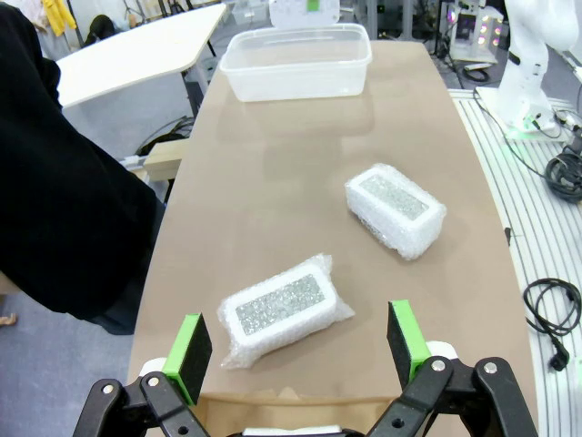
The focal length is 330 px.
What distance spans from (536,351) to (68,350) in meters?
1.955

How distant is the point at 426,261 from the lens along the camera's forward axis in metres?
0.470

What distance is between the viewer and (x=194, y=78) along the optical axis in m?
1.540

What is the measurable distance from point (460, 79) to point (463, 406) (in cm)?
261.7

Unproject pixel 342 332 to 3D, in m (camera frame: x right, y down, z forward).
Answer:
(0.066, 0.148, 0.430)

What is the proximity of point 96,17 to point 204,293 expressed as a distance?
14.177ft

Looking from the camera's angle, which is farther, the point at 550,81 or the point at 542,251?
the point at 550,81

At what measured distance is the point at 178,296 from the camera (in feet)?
1.599

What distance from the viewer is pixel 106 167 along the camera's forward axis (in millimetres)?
627

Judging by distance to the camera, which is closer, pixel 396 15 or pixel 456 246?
pixel 456 246

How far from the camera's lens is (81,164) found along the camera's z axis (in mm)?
520

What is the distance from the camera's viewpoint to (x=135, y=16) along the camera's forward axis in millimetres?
3338

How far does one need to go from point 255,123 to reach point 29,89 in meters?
0.460

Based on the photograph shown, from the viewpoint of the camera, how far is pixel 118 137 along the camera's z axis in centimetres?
226.9

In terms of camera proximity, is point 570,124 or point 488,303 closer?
point 488,303

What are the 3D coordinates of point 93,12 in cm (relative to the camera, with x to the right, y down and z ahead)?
(-260.1, -273.5, 307.9)

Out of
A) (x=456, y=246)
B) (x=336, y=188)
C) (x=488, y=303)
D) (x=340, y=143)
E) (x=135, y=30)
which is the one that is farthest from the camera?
(x=135, y=30)

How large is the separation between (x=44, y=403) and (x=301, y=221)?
1821mm

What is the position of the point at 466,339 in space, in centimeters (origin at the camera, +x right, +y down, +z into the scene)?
(24.0, 16.0, 39.6)

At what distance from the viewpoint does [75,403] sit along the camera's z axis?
4.053 feet

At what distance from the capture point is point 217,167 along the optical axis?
0.628 meters

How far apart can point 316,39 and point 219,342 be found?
72.6 cm

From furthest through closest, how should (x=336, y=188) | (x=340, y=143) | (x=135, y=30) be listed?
(x=135, y=30)
(x=340, y=143)
(x=336, y=188)
